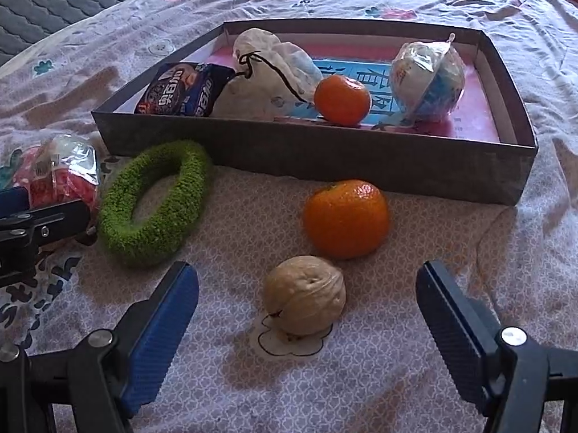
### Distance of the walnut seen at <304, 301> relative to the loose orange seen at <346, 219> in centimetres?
approximately 4.0cm

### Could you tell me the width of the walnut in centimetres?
approximately 3.4cm

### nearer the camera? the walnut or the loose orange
the walnut

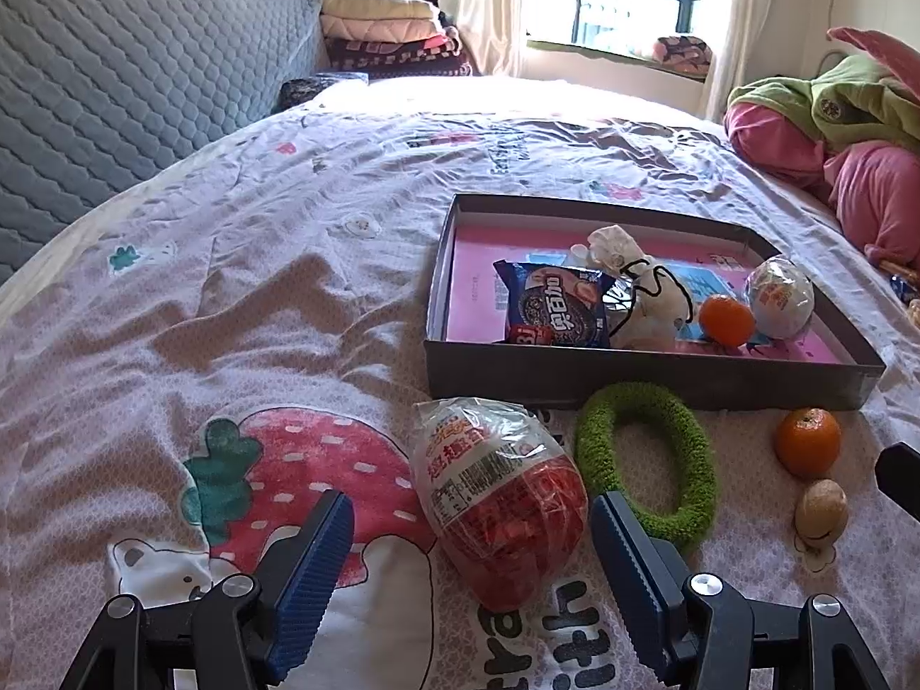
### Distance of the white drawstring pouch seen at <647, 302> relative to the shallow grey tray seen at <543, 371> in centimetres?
approximately 7.7cm

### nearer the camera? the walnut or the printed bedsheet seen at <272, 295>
the walnut

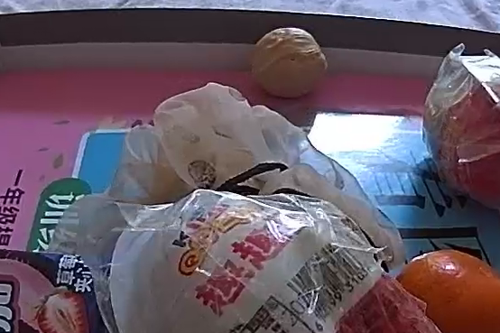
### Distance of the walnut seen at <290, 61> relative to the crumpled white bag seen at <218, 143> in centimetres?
approximately 10.9cm

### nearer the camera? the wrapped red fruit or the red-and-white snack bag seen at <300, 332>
the red-and-white snack bag

